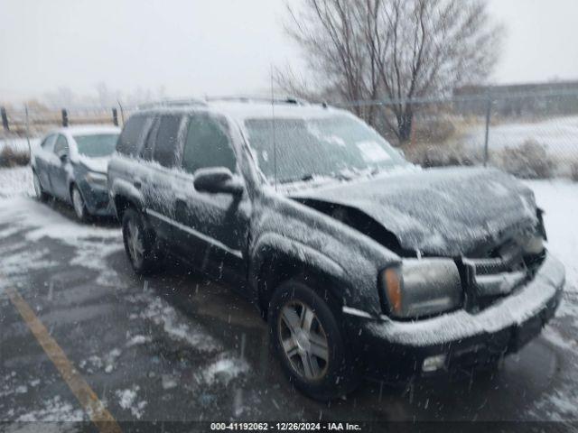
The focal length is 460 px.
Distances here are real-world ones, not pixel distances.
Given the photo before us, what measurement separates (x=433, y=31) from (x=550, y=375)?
990cm

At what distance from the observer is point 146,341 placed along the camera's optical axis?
12.2 ft

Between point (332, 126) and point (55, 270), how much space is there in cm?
382

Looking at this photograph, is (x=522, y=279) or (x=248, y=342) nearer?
(x=522, y=279)

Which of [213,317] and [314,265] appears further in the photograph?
[213,317]

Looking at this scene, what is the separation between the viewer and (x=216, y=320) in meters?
4.09

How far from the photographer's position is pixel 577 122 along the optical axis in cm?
802

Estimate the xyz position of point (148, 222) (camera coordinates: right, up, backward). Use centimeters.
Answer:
(-144, -6, -466)

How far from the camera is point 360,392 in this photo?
299cm

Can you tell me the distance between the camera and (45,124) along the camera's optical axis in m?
22.6

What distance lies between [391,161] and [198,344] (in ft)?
7.34

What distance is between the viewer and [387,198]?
2.78m

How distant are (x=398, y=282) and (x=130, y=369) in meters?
2.12

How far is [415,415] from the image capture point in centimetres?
279

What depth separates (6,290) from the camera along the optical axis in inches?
193

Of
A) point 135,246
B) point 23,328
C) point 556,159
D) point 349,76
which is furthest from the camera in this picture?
point 349,76

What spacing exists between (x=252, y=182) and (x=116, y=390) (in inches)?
66.4

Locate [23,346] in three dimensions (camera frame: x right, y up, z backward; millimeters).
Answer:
(-2144, -1056, -3684)

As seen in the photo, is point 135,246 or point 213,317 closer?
point 213,317

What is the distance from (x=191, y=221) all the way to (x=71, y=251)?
319 centimetres

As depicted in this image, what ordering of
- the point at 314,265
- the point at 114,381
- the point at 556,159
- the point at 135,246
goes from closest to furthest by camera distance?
1. the point at 314,265
2. the point at 114,381
3. the point at 135,246
4. the point at 556,159

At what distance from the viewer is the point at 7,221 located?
26.6ft

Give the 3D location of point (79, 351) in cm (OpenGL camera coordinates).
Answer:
(-165, -106, -358)
